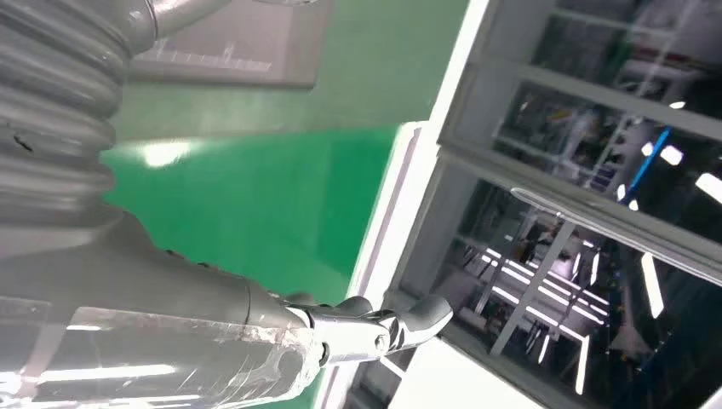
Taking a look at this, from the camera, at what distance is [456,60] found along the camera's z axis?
541 millimetres
